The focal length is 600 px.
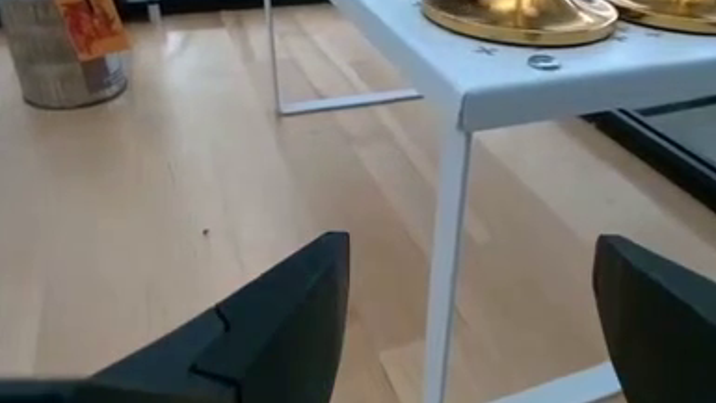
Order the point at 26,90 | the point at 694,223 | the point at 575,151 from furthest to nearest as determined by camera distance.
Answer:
the point at 26,90 → the point at 575,151 → the point at 694,223

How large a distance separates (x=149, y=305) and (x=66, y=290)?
0.147ft

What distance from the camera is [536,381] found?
10.31 inches

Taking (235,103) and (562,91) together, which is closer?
(562,91)

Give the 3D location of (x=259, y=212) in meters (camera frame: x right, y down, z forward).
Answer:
(-0.057, 0.006, 0.369)

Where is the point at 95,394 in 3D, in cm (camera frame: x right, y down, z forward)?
(-1.6, 1.2, 4.0)

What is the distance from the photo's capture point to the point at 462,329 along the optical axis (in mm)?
288

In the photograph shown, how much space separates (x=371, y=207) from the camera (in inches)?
14.68

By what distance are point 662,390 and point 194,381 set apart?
6.1 centimetres

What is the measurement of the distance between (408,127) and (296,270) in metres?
0.378

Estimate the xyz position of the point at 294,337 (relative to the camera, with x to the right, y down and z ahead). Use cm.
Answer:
(-0.7, 1.7, 7.7)

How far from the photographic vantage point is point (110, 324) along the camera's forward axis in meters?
0.298

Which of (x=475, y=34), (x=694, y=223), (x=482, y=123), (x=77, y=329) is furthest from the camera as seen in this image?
(x=694, y=223)

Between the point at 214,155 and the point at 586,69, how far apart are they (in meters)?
0.311

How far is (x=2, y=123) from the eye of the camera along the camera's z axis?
1.523ft

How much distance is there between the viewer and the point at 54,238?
0.351m

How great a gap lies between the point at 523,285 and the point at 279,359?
25.9cm

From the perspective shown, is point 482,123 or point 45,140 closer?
point 482,123

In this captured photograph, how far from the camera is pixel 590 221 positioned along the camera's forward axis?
0.357 meters

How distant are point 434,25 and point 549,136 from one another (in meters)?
0.283

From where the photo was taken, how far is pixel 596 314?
0.293 m

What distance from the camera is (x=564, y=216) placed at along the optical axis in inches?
14.20

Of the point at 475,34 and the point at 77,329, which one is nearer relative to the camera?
the point at 475,34
